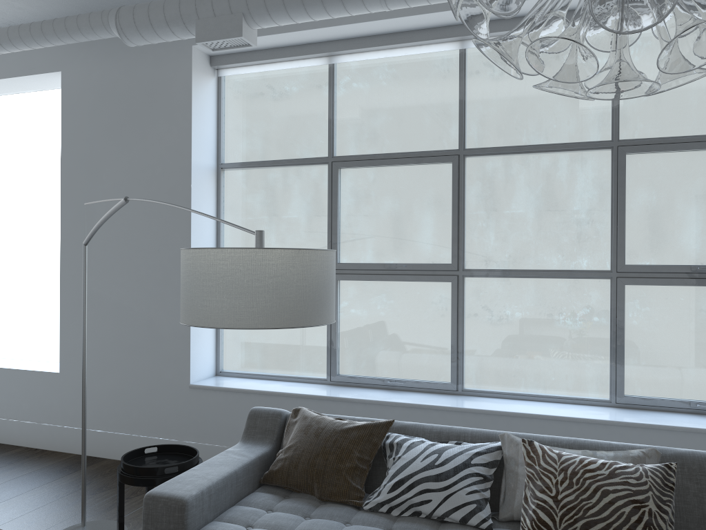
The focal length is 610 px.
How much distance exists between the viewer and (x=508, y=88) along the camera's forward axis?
20492 millimetres

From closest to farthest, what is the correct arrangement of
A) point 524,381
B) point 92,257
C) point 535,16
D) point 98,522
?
point 535,16
point 98,522
point 92,257
point 524,381

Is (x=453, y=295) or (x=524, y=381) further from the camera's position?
(x=524, y=381)

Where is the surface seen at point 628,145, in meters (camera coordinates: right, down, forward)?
(1.61, -0.70, 3.58)

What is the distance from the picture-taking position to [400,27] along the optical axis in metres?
3.89

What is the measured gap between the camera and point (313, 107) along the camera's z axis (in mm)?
17985

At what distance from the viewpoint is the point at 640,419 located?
3318mm

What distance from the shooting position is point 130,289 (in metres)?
4.40

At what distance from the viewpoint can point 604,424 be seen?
3316 millimetres

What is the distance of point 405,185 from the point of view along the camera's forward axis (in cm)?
1925

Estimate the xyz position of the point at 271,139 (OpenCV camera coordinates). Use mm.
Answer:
(-2275, -3504, 17026)

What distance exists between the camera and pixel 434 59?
761 inches

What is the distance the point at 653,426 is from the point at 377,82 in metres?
17.0

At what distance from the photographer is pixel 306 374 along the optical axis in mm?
15845

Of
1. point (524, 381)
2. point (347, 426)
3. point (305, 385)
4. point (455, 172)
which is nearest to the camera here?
point (347, 426)

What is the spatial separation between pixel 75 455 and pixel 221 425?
1260 millimetres

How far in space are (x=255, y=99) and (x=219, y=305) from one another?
52.9ft

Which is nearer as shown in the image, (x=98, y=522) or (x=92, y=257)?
(x=98, y=522)

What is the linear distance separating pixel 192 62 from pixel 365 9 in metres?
1.61

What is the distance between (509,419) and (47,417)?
344 centimetres

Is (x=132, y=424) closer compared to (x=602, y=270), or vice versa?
(x=602, y=270)

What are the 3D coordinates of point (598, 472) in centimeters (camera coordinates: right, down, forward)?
(90, 76, 225)

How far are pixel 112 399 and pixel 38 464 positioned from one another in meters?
0.65
